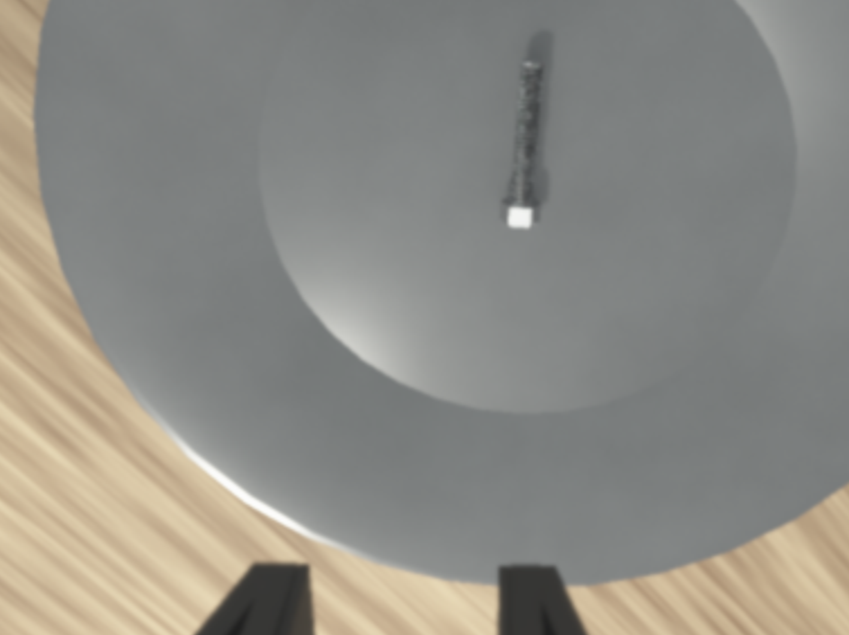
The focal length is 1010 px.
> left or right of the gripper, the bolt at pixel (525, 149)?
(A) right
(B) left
A
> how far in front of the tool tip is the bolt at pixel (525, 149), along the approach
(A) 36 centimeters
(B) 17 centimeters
B
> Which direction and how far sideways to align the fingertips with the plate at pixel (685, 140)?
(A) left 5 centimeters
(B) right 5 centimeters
B
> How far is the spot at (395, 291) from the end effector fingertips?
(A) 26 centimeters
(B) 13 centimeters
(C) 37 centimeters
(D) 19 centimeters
D
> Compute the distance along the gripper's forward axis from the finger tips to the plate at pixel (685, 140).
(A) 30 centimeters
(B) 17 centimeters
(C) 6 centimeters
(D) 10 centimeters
B
